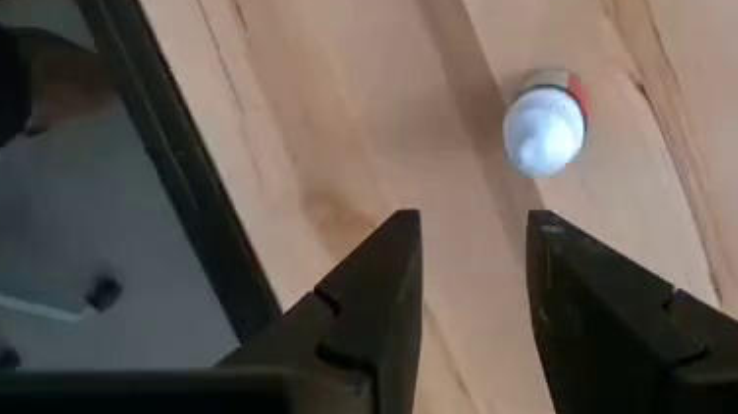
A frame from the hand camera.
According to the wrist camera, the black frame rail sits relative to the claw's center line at 0.9 cm up.
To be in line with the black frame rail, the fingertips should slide 10.7 cm to the left.
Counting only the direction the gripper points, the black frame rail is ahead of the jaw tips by 10.0 cm.
